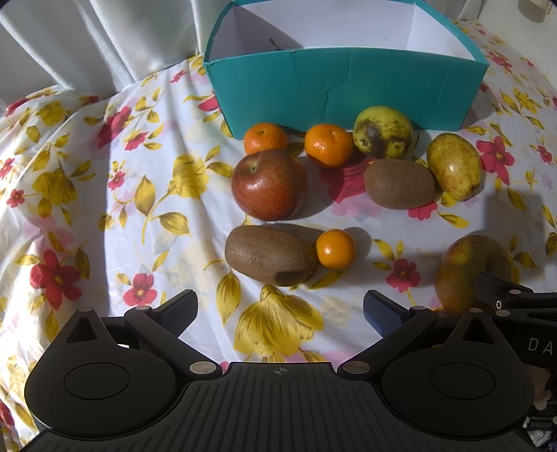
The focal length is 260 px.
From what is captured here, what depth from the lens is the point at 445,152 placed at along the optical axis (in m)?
0.19

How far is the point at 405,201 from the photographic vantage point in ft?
0.67

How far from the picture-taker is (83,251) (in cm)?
26.1

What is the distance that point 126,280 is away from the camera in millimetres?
239

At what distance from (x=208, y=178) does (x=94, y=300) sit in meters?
0.20

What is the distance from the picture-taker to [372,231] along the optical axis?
222 mm

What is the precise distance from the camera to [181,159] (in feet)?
0.92

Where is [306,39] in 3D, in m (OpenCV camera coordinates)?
(0.043, -0.302, 0.332)

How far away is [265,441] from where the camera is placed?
3.6 centimetres

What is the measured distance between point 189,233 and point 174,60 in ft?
1.17

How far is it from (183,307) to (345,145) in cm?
19.2

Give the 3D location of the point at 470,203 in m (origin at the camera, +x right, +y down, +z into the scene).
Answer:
(0.201, -0.027, 0.218)

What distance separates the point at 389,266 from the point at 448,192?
0.10 meters

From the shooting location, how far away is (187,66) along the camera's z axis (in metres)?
0.37

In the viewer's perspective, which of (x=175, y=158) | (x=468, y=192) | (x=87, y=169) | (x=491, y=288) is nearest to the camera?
(x=491, y=288)

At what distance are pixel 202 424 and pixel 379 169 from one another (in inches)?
8.57

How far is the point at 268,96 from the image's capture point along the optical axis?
0.729ft

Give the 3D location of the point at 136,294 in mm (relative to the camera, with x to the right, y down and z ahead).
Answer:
(-145, 67, 232)

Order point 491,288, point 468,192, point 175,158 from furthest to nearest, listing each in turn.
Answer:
point 175,158 > point 468,192 > point 491,288

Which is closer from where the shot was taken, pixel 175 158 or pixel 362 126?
pixel 362 126

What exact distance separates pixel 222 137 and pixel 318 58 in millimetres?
147

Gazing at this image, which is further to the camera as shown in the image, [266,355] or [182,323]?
[266,355]

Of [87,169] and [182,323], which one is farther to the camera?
[87,169]
